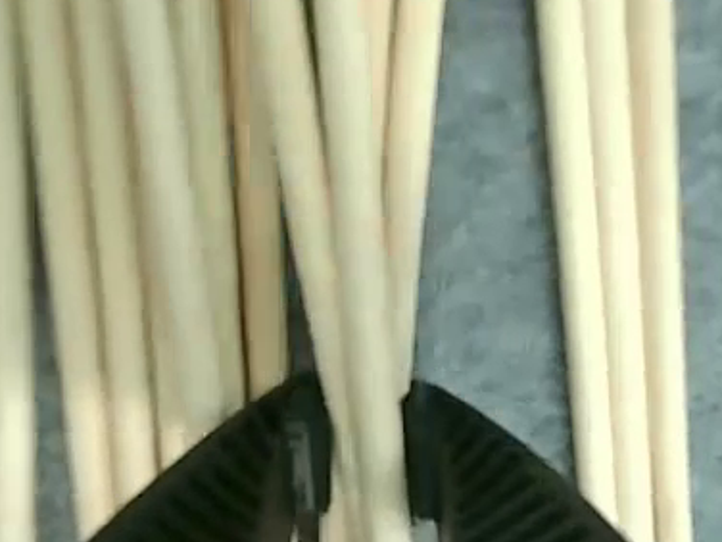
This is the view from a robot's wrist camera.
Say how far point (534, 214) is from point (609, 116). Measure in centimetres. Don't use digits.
Two centimetres.
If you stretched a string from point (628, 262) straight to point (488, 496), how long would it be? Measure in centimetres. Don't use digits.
Five centimetres.
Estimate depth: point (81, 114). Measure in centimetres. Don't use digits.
Twelve centimetres.
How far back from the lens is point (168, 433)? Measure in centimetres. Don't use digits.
Thirteen centimetres.
